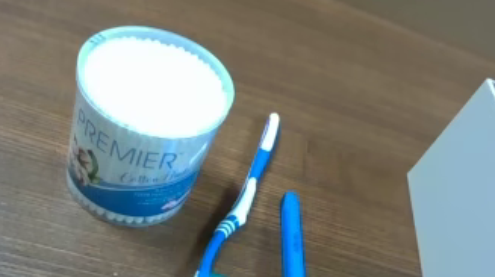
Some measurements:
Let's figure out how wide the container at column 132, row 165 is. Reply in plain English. Probably around 6.7 centimeters.
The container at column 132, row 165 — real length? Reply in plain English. around 10.8 centimeters
